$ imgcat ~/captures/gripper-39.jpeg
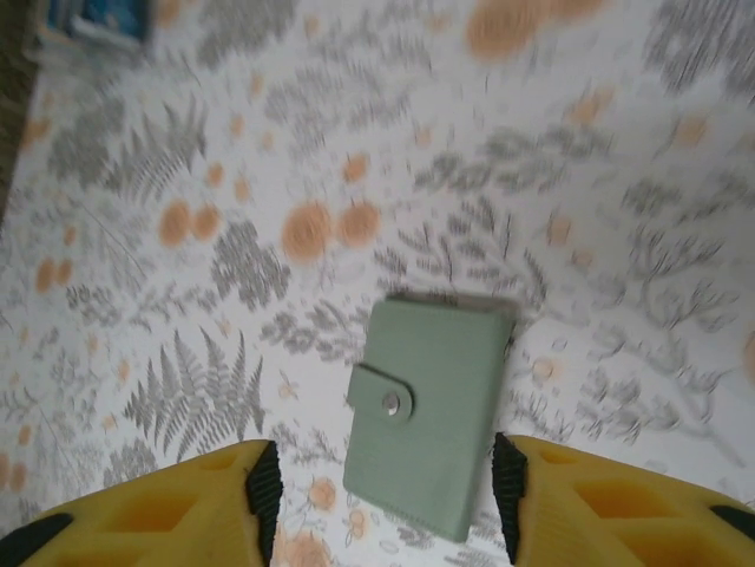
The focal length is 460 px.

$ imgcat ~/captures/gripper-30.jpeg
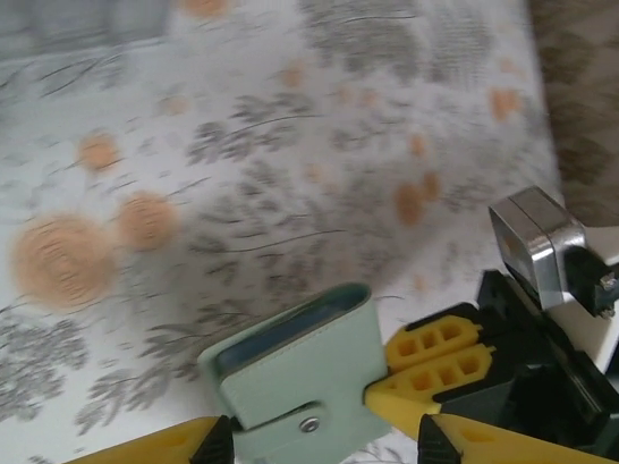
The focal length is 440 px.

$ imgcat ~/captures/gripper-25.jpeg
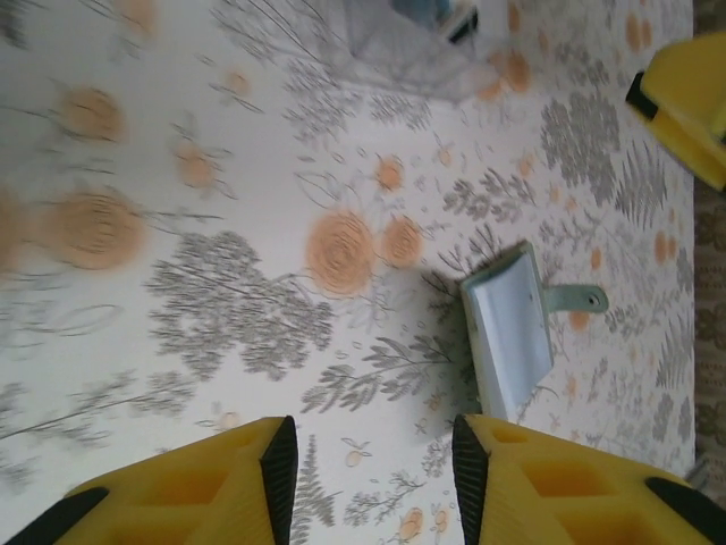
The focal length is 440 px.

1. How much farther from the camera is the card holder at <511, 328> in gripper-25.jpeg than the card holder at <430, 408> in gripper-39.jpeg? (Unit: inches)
2.6
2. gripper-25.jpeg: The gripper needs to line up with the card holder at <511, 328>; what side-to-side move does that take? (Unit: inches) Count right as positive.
3.6
